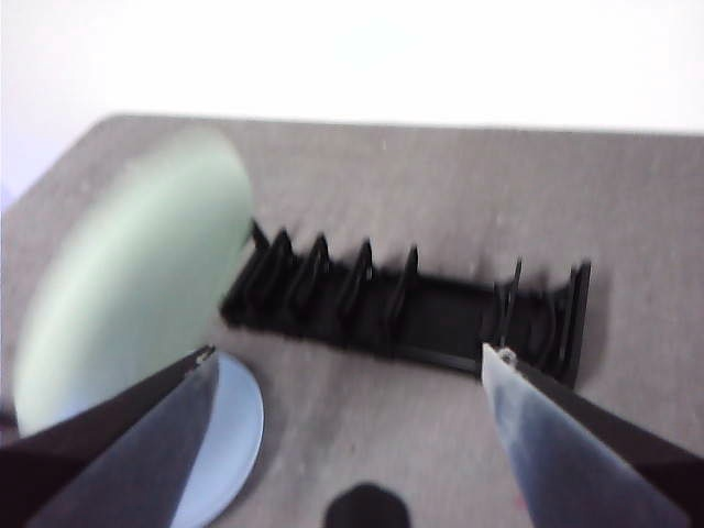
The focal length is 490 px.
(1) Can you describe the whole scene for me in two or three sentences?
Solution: A black slotted rack sits on a grey-brown surface, with a plain white area beyond it. On the left, a pale green plate is held up at a tilt, blurred, above a pale blue plate. The two fingers of a gripper reach in from the lower corners.
(2) Are the camera and the rack at (407, 308) less than 140 cm apart?
Solution: Yep
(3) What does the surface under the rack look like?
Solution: It is a plain, flat, grey-brown surface.
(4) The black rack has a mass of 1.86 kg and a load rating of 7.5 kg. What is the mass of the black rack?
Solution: The black rack has a mass of 1.86 kg.
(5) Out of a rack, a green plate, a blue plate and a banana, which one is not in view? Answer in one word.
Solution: Banana
